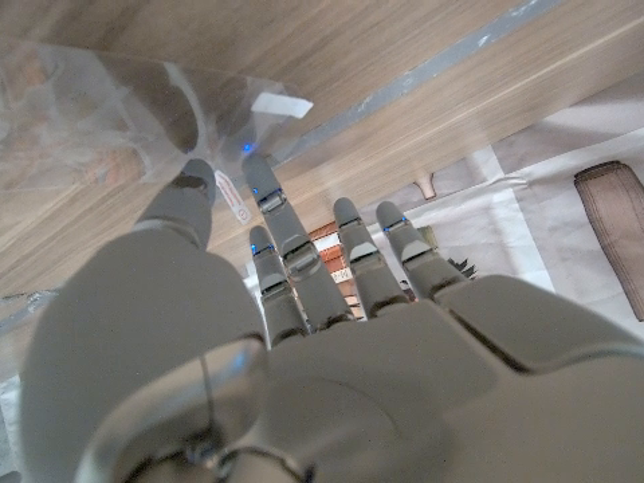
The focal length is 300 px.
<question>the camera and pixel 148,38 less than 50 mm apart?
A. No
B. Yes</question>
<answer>A</answer>
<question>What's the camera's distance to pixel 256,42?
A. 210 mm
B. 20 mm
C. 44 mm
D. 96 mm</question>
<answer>D</answer>
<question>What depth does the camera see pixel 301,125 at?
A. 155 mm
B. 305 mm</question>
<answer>A</answer>
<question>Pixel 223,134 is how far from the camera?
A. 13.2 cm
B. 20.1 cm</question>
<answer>A</answer>
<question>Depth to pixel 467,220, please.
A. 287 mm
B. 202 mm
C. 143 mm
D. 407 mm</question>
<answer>D</answer>
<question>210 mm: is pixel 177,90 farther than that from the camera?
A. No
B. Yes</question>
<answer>A</answer>
